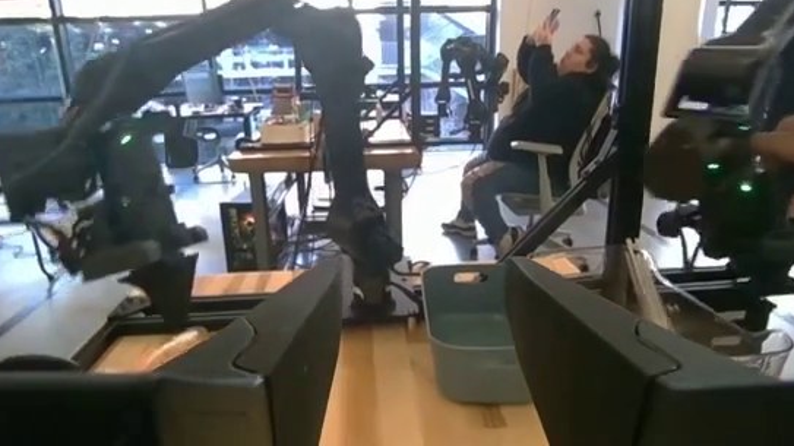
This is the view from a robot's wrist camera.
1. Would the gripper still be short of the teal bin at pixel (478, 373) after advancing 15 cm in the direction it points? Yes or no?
yes
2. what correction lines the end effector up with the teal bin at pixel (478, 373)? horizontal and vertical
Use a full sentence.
Getting the TCP in line with the teal bin at pixel (478, 373) takes 8.2 cm to the right and 29.6 cm down.
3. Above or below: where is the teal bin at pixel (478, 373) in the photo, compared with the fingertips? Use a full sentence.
The teal bin at pixel (478, 373) appears below the fingertips in the photo.
